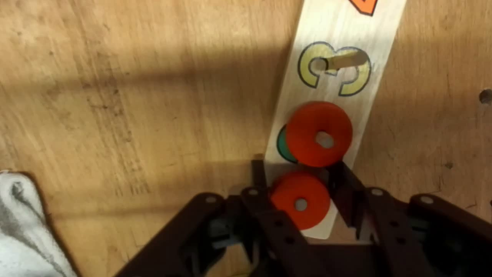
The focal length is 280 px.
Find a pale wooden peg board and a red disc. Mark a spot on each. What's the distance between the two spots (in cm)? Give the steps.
Pale wooden peg board: pixel (333, 24), depth: about 16.1 cm
Red disc: pixel (320, 116), depth: about 15.4 cm
Offset across the image: about 5.4 cm
Depth offset = 16.1 - 15.4 = 0.7 cm
Total distance = sqrt(offset across the image^2 + depth offset^2) = sqrt(5.4^2 + 0.7^2) = 5.4 cm
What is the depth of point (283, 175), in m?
0.162
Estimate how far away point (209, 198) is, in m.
0.116
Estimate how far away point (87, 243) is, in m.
0.186
